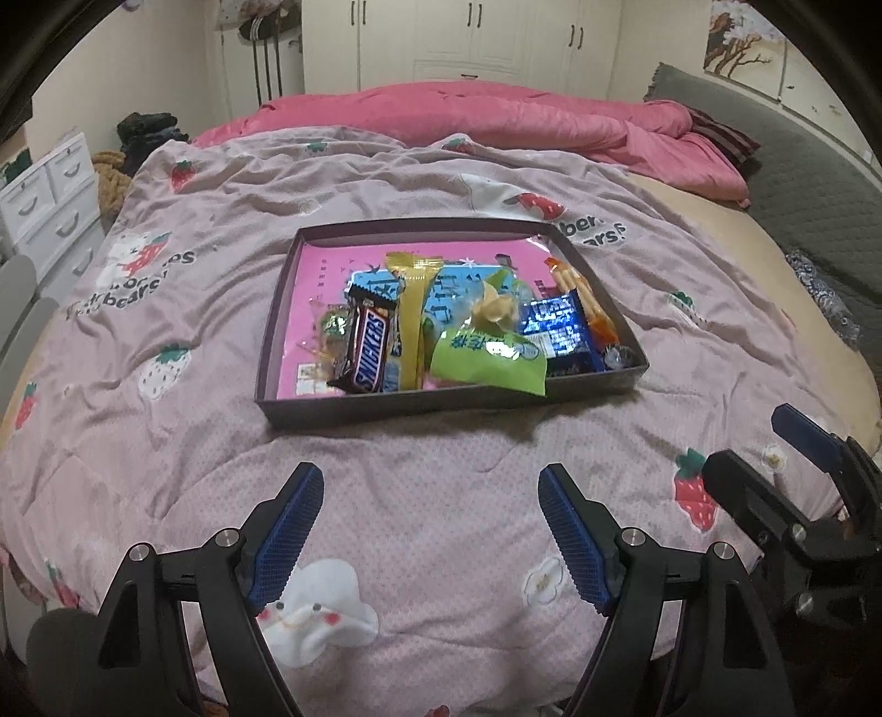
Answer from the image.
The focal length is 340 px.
What would the green packet @ (467, 354) measure tip to tip, in inches? No need to be exact.
3 inches.
Distance of the green packet @ (467, 354) from the lens, in inches? No need to be exact.
9 inches.
Confirm or deny: the green packet @ (467, 354) is wider than 0.6 inches.
Yes.
Work out how far the pink strawberry-print blanket @ (145, 437) is from the camera's viewpoint. [inches] No need to be exact.
8 inches.
